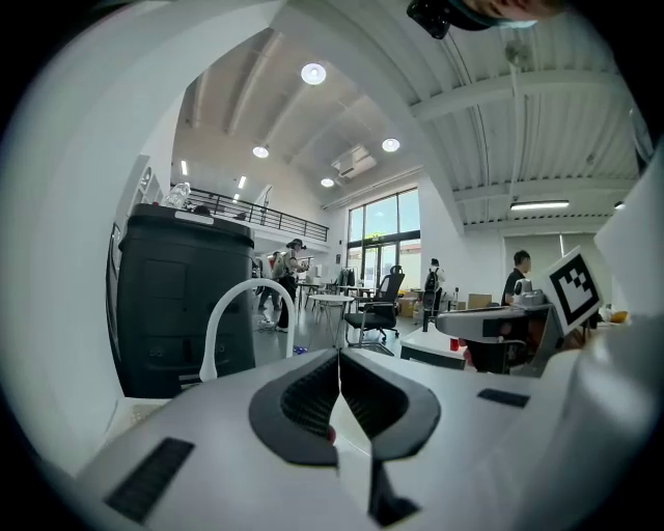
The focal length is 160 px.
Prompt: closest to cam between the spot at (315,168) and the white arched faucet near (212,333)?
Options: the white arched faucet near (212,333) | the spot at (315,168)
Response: the white arched faucet near (212,333)

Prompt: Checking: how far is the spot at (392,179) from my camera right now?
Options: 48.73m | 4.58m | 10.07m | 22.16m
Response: 4.58m

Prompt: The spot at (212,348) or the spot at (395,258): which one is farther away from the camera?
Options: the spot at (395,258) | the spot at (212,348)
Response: the spot at (395,258)

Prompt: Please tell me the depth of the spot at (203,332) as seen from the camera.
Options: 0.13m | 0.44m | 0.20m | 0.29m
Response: 0.44m

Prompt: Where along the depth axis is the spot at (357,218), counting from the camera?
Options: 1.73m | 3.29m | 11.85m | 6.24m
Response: 6.24m

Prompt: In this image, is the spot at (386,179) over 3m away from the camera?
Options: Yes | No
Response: Yes

